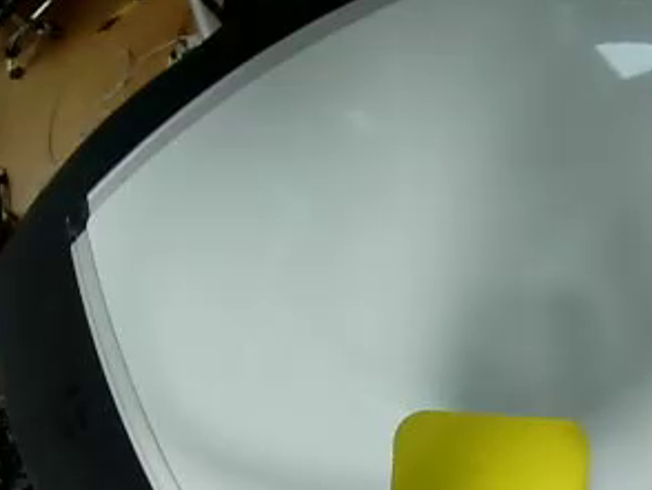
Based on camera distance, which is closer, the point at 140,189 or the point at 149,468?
the point at 149,468

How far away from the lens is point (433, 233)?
0.613 feet

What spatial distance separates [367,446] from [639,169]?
16.4 cm

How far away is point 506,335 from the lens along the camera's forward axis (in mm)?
166

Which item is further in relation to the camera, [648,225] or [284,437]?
[284,437]

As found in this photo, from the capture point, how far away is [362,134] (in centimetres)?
21.0

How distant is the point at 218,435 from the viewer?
0.200m

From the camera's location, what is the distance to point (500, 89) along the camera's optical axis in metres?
0.194

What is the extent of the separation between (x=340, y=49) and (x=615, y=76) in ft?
0.438

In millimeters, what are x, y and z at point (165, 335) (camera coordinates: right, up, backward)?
(-82, -40, -223)

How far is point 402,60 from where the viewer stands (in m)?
0.215

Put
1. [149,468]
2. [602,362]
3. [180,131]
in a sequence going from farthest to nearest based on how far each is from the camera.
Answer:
[180,131] → [149,468] → [602,362]

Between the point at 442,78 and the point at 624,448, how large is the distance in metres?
0.180

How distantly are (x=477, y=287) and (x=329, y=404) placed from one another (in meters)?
0.077

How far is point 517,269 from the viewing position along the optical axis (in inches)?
6.75

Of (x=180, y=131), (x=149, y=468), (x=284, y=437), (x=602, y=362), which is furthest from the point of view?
(x=180, y=131)

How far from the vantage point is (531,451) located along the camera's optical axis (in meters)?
0.083

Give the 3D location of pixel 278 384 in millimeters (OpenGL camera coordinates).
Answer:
(-22, -58, -195)

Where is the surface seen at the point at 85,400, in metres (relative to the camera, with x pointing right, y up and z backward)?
(-0.147, -0.076, -0.238)

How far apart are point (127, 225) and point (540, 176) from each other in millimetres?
212

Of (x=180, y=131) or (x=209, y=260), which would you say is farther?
(x=180, y=131)

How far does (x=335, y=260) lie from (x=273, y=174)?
55 millimetres

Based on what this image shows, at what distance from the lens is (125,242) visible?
24.8 centimetres
